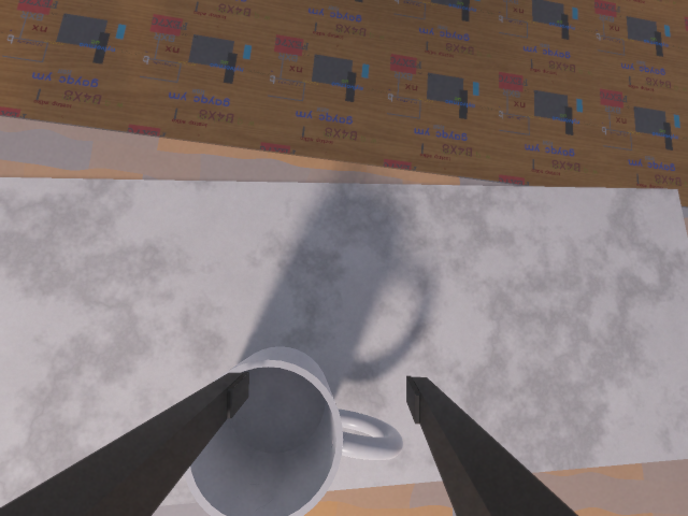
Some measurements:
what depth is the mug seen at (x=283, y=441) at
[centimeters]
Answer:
21.7
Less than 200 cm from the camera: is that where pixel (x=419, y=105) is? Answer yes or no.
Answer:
yes
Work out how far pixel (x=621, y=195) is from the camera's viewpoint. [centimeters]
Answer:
28.3
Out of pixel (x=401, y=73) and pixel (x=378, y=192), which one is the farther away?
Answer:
pixel (x=401, y=73)
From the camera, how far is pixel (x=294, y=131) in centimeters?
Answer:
109.0
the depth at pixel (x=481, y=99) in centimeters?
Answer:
119.2
